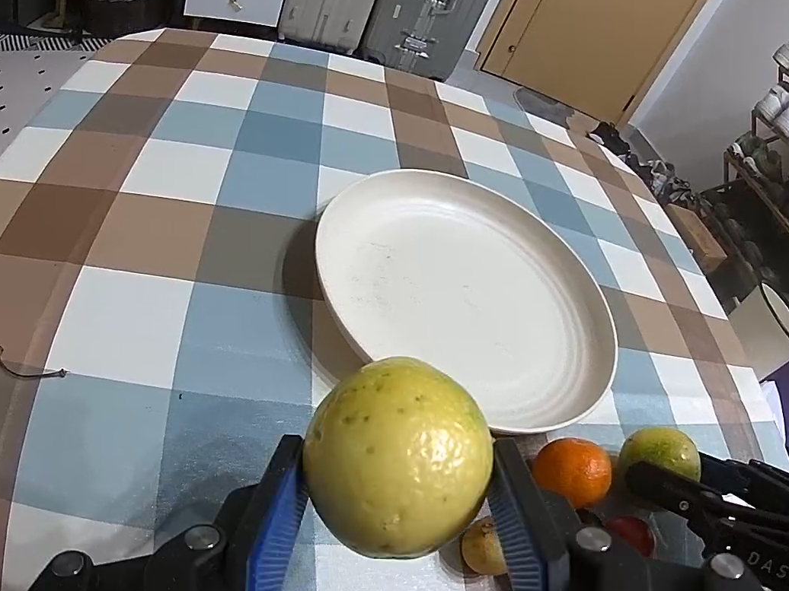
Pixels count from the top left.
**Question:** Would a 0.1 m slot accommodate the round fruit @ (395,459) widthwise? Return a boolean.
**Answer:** True

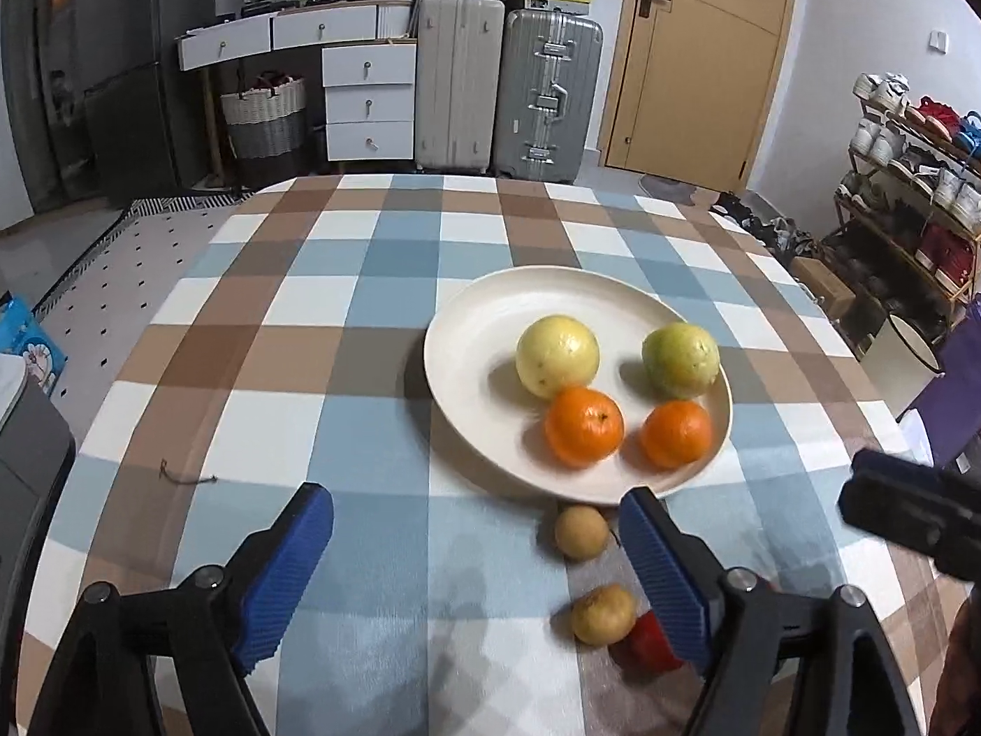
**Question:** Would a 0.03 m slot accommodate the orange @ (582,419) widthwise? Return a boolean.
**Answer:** False

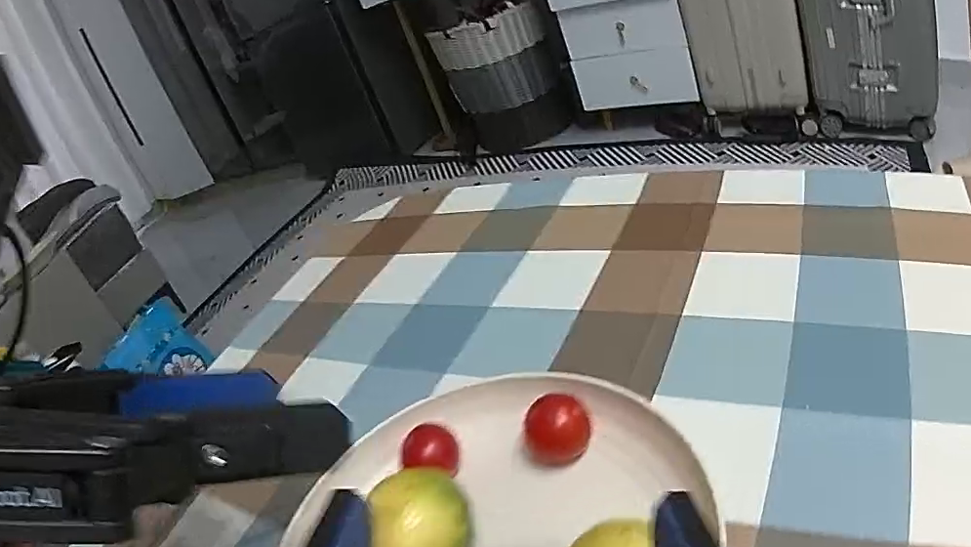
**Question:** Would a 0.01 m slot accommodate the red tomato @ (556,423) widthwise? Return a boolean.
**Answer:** False

